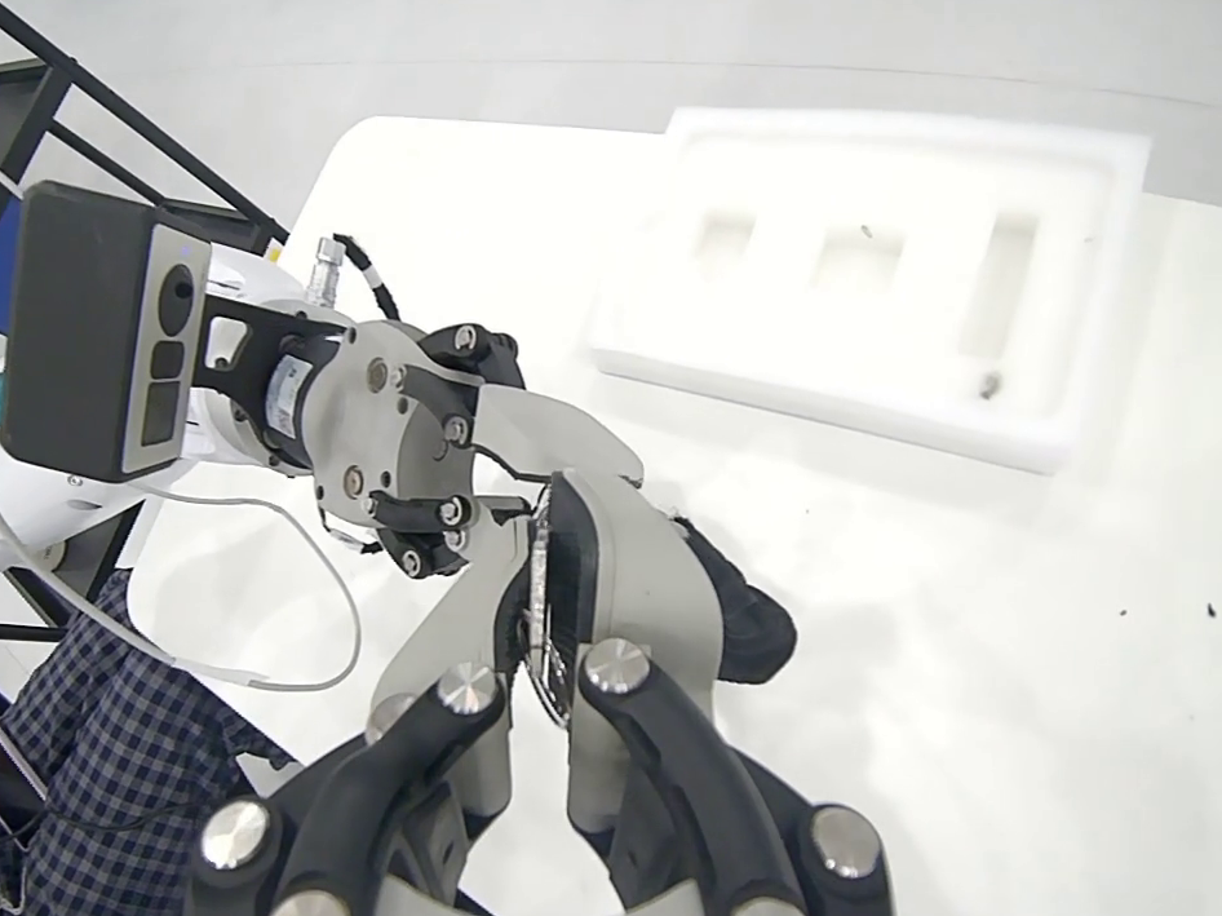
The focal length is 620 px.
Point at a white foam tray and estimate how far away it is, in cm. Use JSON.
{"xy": [1098, 286], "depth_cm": 33.1}
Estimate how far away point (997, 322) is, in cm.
35.1
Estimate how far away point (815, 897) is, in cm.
6.4
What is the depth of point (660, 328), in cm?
43.1
